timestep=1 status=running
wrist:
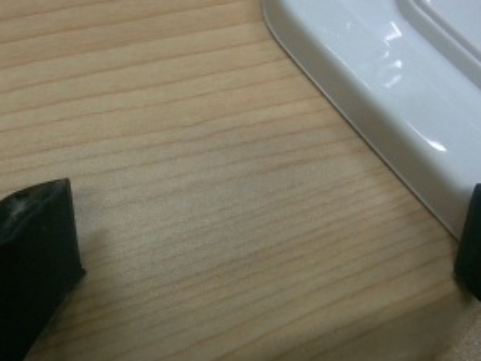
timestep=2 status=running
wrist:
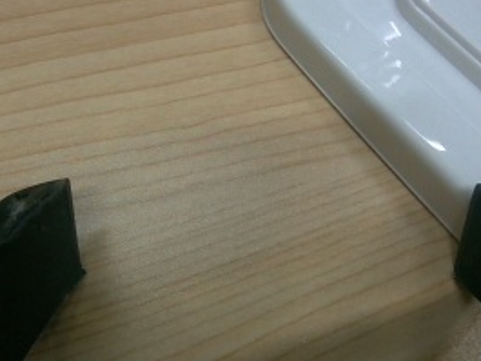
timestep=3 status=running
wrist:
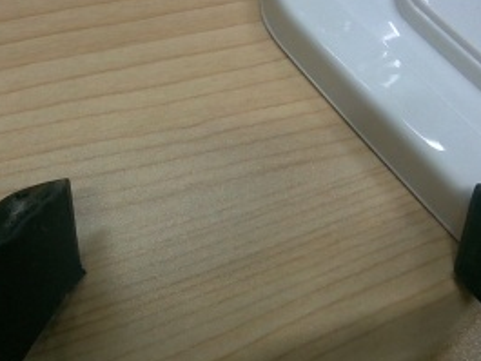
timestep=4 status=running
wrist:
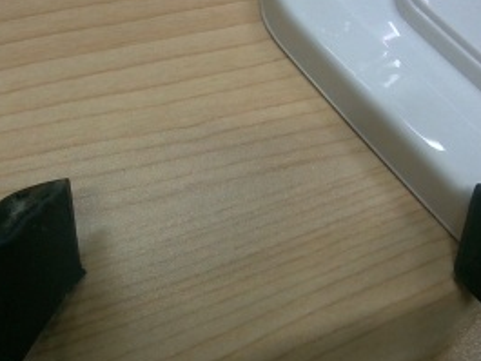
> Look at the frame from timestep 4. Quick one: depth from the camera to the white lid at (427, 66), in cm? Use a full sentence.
The white lid at (427, 66) sits 12.3 centimetres from the camera.
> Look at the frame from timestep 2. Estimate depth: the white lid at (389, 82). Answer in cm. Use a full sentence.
The camera sees the white lid at (389, 82) at a depth of 10.9 centimetres.
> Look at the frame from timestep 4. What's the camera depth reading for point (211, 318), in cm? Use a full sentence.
As far as I can tell, point (211, 318) is 9.4 centimetres from the camera.
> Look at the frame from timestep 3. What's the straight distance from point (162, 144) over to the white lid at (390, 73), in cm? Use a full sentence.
Measured point to point, point (162, 144) and the white lid at (390, 73) are 6.7 centimetres apart.
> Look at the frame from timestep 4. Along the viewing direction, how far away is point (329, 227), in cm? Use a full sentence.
The distance from the camera to point (329, 227) is 10.4 centimetres.
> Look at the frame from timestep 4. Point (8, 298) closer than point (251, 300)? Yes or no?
Yes.
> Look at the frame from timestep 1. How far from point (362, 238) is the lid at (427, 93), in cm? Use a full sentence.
The Euclidean distance from the lid at (427, 93) to point (362, 238) measures 4.4 centimetres.
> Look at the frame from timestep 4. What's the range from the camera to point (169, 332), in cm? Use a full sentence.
From the lens, point (169, 332) is about 9.2 centimetres away.
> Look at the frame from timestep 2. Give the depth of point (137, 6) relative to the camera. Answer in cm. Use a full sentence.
Point (137, 6) lies at roughly 13.5 centimetres from the camera.
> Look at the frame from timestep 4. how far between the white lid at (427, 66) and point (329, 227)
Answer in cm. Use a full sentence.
As the crow flies, the white lid at (427, 66) to point (329, 227) is 6.2 centimetres.
